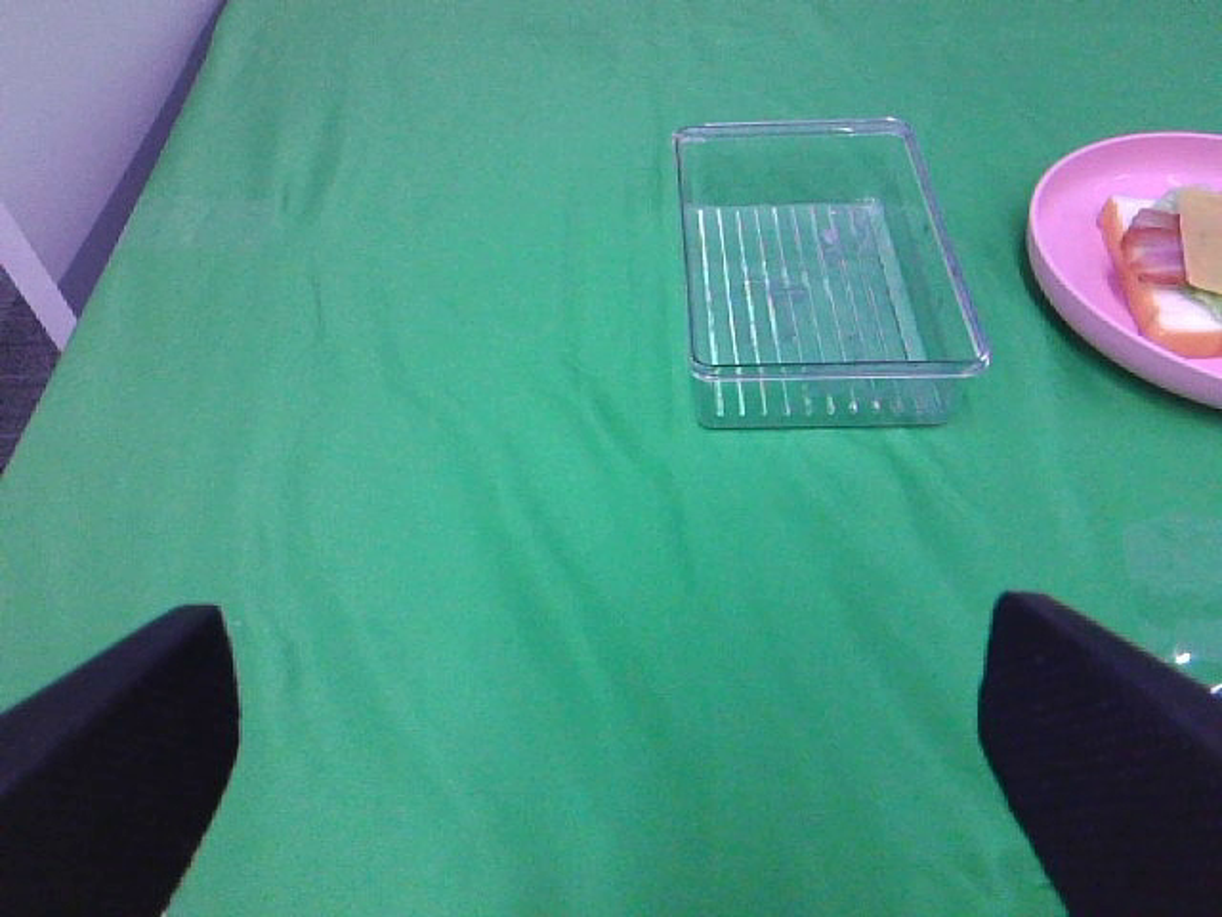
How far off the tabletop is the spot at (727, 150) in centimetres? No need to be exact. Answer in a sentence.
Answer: Relative to the tabletop, the height of the spot at (727, 150) is 3 centimeters.
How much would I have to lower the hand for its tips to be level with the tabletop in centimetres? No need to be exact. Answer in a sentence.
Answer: To bring its tips level with the tabletop, the hand must descend 25 centimeters.
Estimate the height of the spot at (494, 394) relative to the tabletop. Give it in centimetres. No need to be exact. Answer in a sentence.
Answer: Measured up from the tabletop, the spot at (494, 394) is at 0 centimeters.
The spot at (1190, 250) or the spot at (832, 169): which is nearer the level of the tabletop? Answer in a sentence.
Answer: The one that's lower is the spot at (832, 169).
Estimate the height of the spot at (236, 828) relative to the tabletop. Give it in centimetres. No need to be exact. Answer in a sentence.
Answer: Measured up from the tabletop, the spot at (236, 828) is at 0 centimeters.
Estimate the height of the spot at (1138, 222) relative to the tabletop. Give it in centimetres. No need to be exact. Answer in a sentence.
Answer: The spot at (1138, 222) is 3 centimeters above the tabletop.
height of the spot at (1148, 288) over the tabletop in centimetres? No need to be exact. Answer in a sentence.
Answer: Relative to the tabletop, the height of the spot at (1148, 288) is 2 centimeters.
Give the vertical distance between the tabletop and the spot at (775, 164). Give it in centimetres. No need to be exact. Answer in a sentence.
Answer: The spot at (775, 164) is 2 centimeters above the tabletop.
